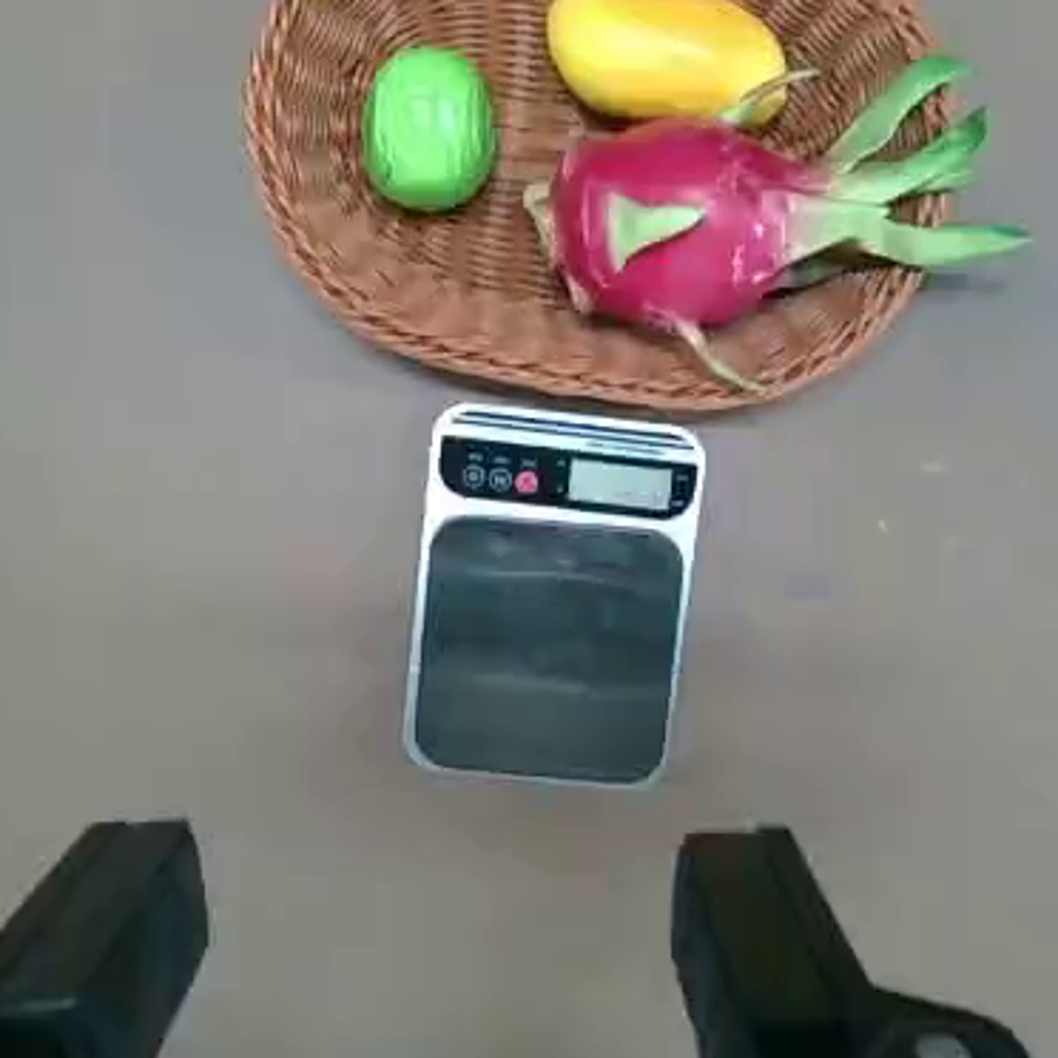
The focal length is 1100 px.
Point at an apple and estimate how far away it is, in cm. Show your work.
Pixel: (433, 129)
Endpoints: (430, 46), (430, 211)
Apparent size = 211 - 46 = 165 px
True size ≈ 7.7 cm
Distance = focal length · true size / apparent size = 1100 · 7.7 / 165 = 51.3 cm
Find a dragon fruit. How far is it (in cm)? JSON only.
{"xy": [706, 223], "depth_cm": 47.9}
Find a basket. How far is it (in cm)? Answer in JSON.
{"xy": [334, 12], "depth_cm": 54.9}
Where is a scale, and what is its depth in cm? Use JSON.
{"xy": [556, 598], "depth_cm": 60.0}
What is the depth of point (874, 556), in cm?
62.2
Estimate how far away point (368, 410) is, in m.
0.612
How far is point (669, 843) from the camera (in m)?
0.644
